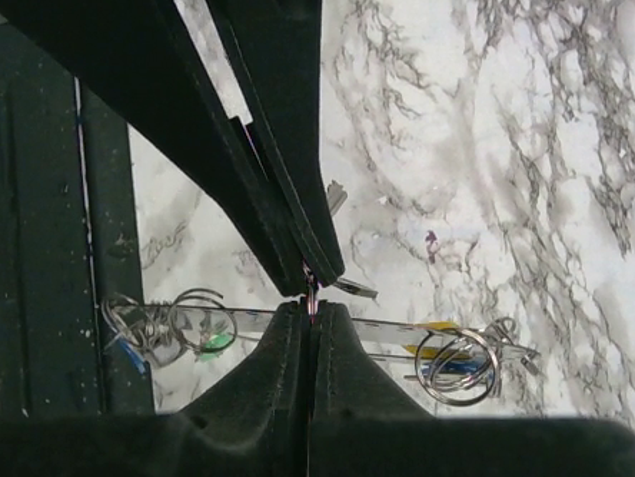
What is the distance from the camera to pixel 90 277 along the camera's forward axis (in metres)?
0.37

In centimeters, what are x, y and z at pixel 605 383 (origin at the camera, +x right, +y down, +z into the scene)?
(22.5, 11.3, 42.5)

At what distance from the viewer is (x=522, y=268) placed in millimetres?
430

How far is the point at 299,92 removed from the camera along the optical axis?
0.336 feet

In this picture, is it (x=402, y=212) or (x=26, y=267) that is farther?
(x=402, y=212)

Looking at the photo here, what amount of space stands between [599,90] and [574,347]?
8.82 inches

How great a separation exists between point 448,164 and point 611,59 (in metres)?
0.20

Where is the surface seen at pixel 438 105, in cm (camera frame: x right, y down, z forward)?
(9.7, -10.6, 44.3)

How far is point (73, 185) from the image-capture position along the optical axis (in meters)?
0.38

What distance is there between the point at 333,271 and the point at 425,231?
11.45 inches

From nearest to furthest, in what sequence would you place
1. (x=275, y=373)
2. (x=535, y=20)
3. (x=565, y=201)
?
(x=275, y=373) → (x=565, y=201) → (x=535, y=20)

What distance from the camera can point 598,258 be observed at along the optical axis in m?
0.45

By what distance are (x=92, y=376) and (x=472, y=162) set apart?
0.31 metres

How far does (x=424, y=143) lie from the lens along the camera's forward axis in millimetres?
435

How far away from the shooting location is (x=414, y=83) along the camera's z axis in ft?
1.45

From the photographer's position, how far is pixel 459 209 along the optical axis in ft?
1.41

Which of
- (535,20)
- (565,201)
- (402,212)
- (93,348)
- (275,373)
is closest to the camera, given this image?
(275,373)

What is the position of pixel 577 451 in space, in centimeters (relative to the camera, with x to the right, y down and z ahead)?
(1.4, 1.2, 3.0)

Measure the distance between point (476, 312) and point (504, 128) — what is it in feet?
0.50

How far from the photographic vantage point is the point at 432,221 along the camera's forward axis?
0.42m

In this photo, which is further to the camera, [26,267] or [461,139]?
[461,139]

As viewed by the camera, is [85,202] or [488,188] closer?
[85,202]

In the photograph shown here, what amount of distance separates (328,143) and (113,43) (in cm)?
34.2
